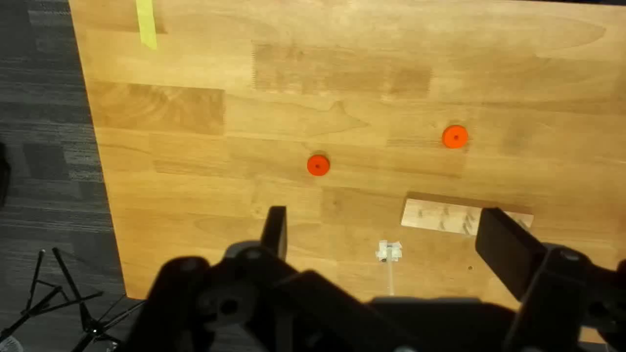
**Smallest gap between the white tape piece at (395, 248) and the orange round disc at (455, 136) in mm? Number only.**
198

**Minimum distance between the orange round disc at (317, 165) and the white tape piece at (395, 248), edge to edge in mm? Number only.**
170

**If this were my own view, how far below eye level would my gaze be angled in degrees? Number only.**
67

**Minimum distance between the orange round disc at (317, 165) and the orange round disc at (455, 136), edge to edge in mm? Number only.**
184

